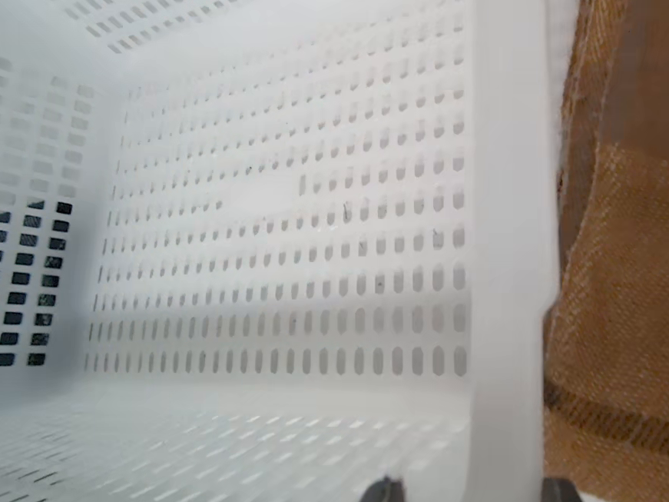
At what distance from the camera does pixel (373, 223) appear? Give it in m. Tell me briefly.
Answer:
Seen from the camera, pixel (373, 223) lies at a depth of 0.24 m.
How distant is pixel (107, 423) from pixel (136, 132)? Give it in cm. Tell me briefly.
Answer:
A string stretched from pixel (136, 132) to pixel (107, 423) would measure 17 cm.
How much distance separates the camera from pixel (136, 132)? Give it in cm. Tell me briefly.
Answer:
In this image, the depth of pixel (136, 132) is roughly 37 cm.
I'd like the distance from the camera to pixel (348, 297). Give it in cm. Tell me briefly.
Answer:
Seen from the camera, pixel (348, 297) lies at a depth of 24 cm.
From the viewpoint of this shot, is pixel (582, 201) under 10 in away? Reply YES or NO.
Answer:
YES.
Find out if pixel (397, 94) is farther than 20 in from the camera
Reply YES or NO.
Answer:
NO.
